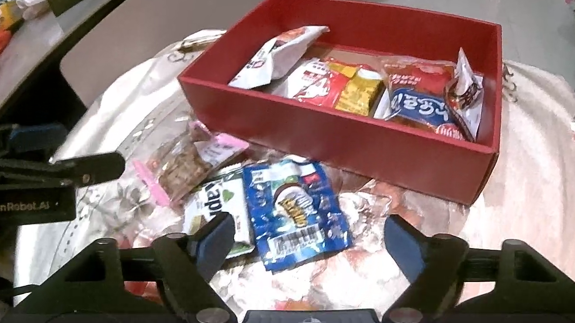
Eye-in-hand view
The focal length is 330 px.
**Which way, closer to the camera or farther from it, must the white snack pouch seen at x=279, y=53 be carried to arrive at the red rectangular box seen at x=417, y=159?**
Closer.

**Which direction in the image, down or up, should the white snack pouch be moved toward the red rectangular box seen at x=417, y=159?**
Down.

**Which direction, right or left, gets the white snack pouch over to the red rectangular box seen at x=417, y=159?**
Right.

**Is the red rectangular box seen at x=417, y=159 positioned on the right or on the left of the blue packet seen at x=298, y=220, as seen in the image?**
Right.

**Quick check: is the blue packet more than 10 cm wide?**
No.

**Assuming the red rectangular box seen at x=417, y=159 stays put, should the blue packet be carried down or up in the picture to reach it?**
Up.

